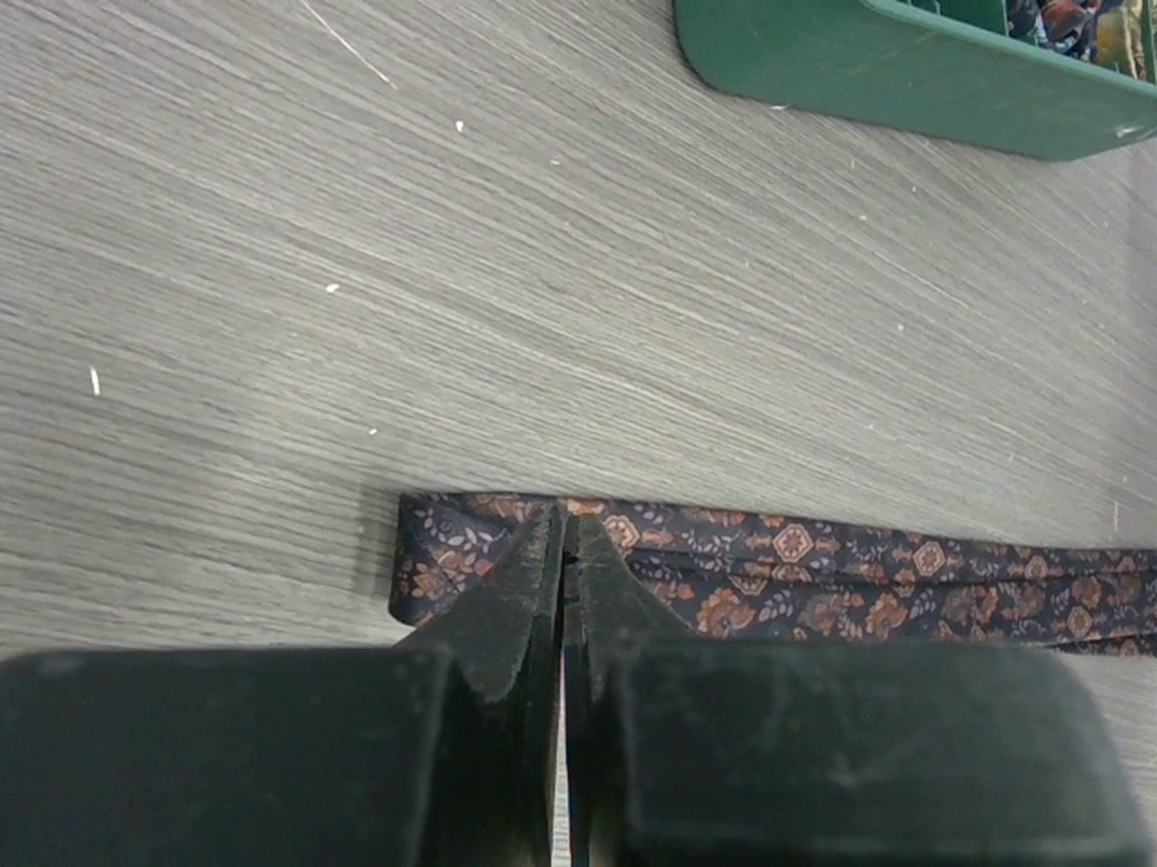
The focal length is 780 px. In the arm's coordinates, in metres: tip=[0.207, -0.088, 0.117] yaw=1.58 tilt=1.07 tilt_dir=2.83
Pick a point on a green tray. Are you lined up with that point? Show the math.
Green tray: at (874, 62)
Spot straight below the gripper: (393, 528)
Gap right in the image ≈ 0.157 m
Gap up in the image ≈ 0.170 m
Image right, in the arm's axes = (cos(yaw), sin(yaw)) = (cos(1.58), sin(1.58)) = (-0.009, 1.000)
Image up, in the arm's axes = (-sin(yaw), cos(yaw)) = (-1.000, -0.009)
Move = gap right × image right + gap up × image up = 0.157 × (-0.009, 1.000) + 0.170 × (-1.000, -0.009) = (-0.171, 0.155) m
New position = tip + move = (0.207, -0.088) + (-0.171, 0.155) = (0.036, 0.067) m
Length of the move = √((-0.171)² + 0.155²) = 0.231 m
Lined up (within 0.02 m)? 0.231 ≥ 0.02, so no
